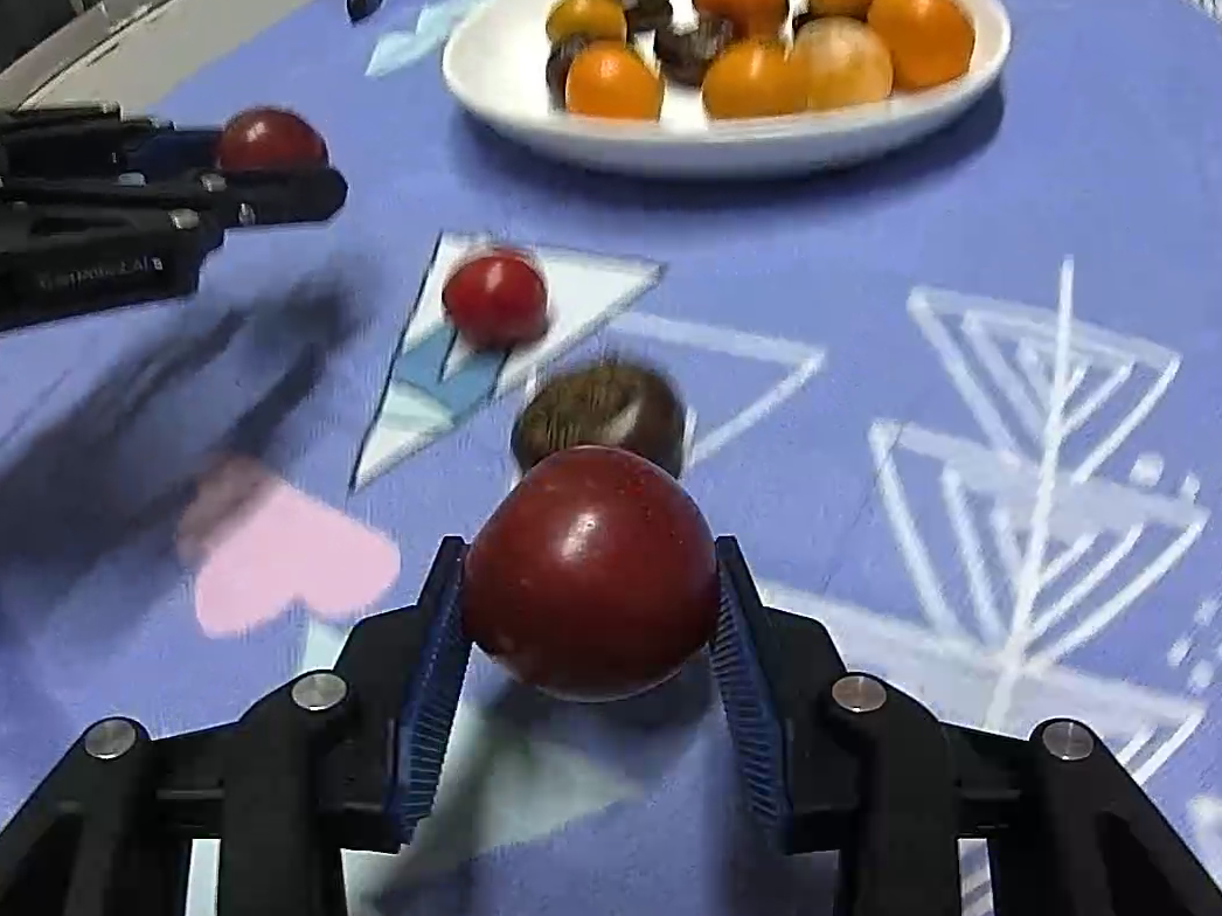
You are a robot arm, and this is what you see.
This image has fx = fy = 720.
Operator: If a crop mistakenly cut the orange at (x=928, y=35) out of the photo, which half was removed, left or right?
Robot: right
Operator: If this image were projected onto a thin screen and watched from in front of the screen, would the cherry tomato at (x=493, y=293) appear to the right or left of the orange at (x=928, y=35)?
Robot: left
